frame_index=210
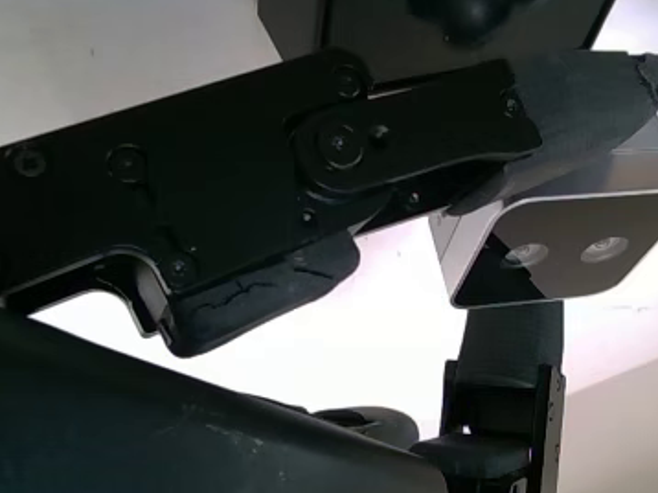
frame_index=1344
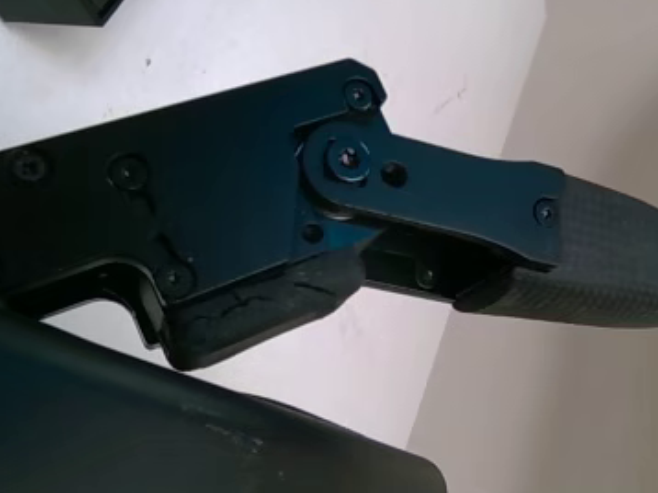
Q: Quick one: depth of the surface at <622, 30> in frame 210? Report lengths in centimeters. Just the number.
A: 28.4
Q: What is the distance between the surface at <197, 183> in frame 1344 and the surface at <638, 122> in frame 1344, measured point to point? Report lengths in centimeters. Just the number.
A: 106.9
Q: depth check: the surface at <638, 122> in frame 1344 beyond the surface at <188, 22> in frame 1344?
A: yes
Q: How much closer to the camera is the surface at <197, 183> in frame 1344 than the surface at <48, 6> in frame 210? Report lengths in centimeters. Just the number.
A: 10.1
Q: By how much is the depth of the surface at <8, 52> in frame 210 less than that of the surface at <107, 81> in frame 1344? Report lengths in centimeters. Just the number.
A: 8.7
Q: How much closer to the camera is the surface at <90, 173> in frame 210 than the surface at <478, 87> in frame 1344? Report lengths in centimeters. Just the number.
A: 69.7
